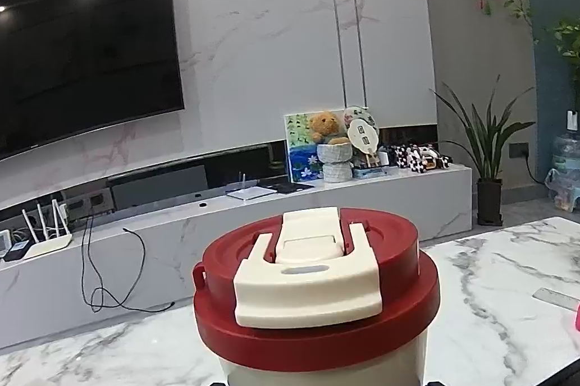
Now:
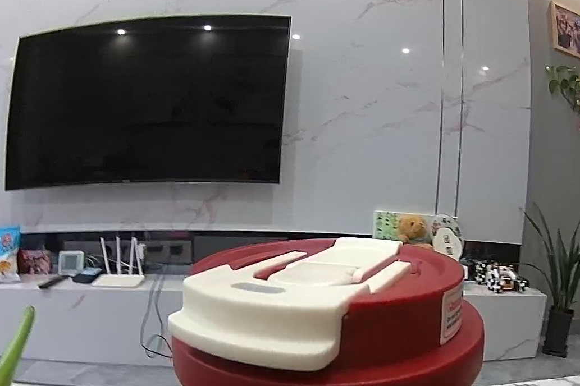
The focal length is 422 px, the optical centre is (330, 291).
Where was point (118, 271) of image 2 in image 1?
[45, 237]
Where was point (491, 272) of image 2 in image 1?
[412, 155]
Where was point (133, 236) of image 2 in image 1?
[52, 199]
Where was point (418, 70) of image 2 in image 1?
out of view
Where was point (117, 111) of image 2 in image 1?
[11, 81]
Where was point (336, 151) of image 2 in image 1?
[234, 66]
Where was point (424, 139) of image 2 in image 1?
[322, 38]
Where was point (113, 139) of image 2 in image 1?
[12, 110]
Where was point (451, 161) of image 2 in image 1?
[352, 54]
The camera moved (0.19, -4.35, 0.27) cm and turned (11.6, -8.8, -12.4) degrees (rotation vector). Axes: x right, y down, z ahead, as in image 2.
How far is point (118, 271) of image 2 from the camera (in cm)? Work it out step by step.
Same point in image 1: (45, 237)
Lens distortion: too large to triangulate
Depth ≈ 151.2 cm
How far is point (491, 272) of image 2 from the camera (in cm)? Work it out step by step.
Same point in image 1: (412, 155)
Lens distortion: too large to triangulate
Depth ≈ 174.5 cm
